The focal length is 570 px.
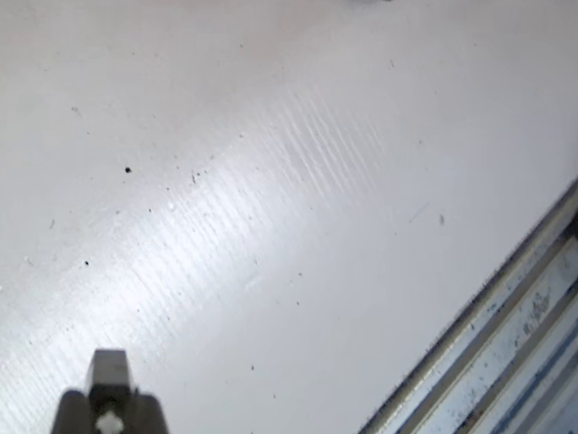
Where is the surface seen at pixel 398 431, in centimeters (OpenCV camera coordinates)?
(5.1, 10.5, 36.5)

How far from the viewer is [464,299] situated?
0.384 meters

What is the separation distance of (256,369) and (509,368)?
17.2cm

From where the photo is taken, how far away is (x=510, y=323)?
0.406m

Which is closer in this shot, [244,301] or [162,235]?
[162,235]

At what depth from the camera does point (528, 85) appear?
1.293ft

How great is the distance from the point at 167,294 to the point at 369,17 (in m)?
0.175

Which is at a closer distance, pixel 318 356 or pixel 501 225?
pixel 318 356

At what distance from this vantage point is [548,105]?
40.5 cm

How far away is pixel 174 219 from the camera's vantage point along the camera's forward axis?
0.271 meters

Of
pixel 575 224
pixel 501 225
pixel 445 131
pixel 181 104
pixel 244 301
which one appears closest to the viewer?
pixel 181 104

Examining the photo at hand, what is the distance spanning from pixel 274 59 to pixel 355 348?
0.496 ft

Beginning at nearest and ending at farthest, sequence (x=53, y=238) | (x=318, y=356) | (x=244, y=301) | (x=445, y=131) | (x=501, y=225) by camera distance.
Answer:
1. (x=53, y=238)
2. (x=244, y=301)
3. (x=318, y=356)
4. (x=445, y=131)
5. (x=501, y=225)

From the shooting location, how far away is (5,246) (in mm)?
226

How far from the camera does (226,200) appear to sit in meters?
0.286

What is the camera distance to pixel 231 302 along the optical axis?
295 millimetres

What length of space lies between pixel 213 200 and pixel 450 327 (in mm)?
173

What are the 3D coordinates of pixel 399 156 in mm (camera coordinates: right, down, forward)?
(56, -34, 344)

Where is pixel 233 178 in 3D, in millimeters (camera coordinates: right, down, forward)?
(-28, -18, 286)

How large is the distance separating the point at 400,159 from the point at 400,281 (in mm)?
63

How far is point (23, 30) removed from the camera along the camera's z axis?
0.216 meters

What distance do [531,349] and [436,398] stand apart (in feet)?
0.243

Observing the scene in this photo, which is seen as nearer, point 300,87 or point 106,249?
point 106,249
